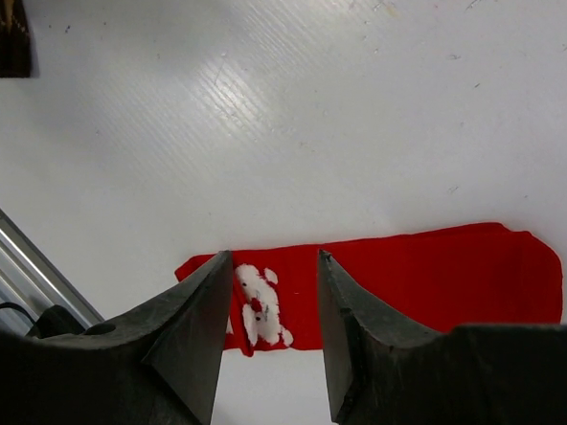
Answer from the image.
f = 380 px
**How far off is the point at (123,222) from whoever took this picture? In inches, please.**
That's 12.1in.

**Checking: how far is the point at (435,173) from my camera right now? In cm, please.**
Estimated at 22.5cm.

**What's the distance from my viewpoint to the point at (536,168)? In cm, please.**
20.8cm, roughly.

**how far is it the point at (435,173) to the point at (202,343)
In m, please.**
It's about 0.177m.

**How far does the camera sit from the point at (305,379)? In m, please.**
Roughly 0.295m from the viewpoint.

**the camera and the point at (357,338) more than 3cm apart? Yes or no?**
yes

